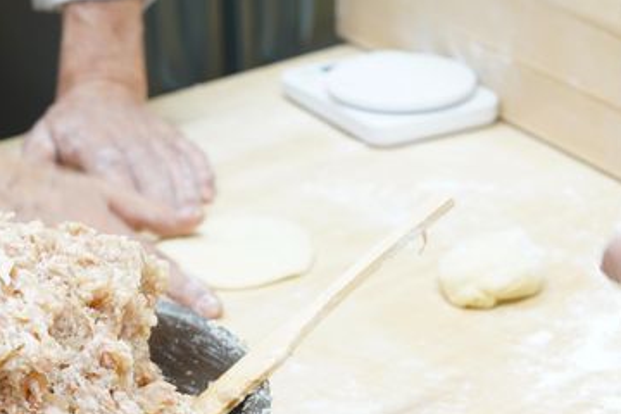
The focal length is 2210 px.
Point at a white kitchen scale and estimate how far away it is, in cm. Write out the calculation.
Position in the image: (392, 95)
Endpoints: (283, 87), (497, 104)
Size in pixels = sqrt((497 - 283)^2 + (104 - 87)^2) = 215 px
Real size ≈ 17.5 cm
Distance from the camera = focal length * real size / size in pixels = 2210 * 17.5 / 215 = 179.9 cm
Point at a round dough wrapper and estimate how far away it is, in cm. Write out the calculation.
Position in the image: (244, 250)
Endpoints: (163, 250), (313, 250)
Size in pixels = 313 - 163 = 150 px
Real size ≈ 10.8 cm
Distance from the camera = focal length * real size / size in pixels = 2210 * 10.8 / 150 = 159.1 cm
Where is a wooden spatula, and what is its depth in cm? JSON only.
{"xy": [297, 326], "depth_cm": 130.0}
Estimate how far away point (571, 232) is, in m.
1.619
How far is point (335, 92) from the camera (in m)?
1.813
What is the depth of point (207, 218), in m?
1.654
